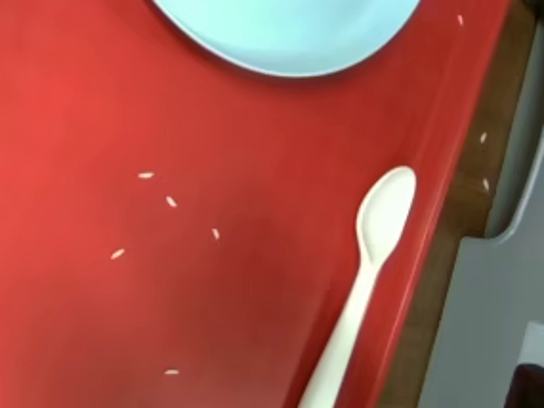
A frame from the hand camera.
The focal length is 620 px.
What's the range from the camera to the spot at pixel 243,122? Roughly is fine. About 30 cm
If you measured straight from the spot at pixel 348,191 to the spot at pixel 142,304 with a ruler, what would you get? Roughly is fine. About 13 cm
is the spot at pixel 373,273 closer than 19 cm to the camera No
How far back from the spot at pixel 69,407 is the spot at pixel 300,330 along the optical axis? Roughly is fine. About 6 cm
